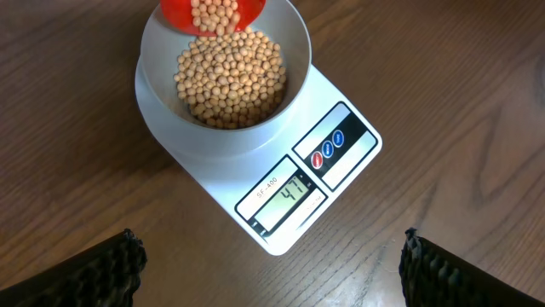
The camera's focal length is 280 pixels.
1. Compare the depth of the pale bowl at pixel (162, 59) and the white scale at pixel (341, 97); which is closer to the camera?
pale bowl
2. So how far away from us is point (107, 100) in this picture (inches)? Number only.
10.5
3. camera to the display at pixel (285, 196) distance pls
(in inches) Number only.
9.7
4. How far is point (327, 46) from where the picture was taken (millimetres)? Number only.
293
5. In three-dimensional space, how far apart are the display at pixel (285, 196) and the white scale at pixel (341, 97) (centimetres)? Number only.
10.8
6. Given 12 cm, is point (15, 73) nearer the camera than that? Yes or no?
no
